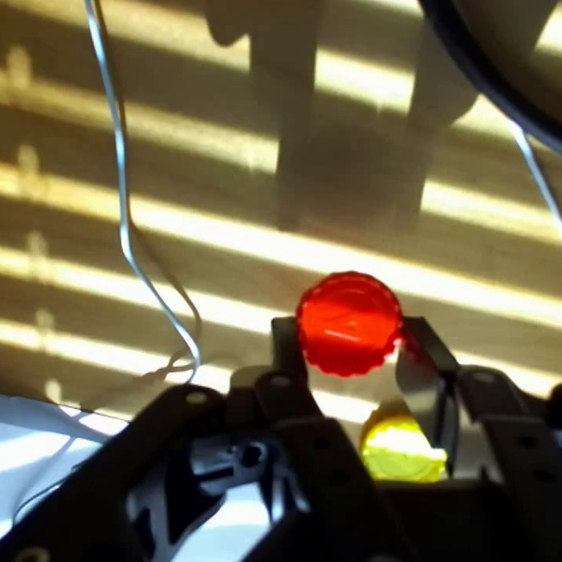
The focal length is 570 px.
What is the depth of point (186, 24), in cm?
16.1
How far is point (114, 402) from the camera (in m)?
0.210
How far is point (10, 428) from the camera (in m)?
0.203
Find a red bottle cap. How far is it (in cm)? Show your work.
Location: (349, 324)
Edges: (343, 271), (357, 376)
Span in pixels = sqrt((357 - 343)**2 + (376 - 271)**2) = 106 px
Real span ~ 3.0 cm
Distance = focal length * real span / span in pixels = 570 * 3.0 / 106 = 16.1 cm
